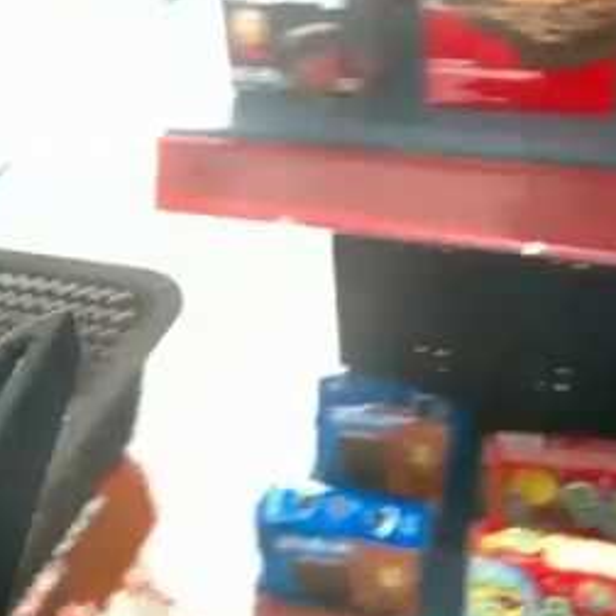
The dark blue cracker box at column 343, row 539 measures 13 cm across.
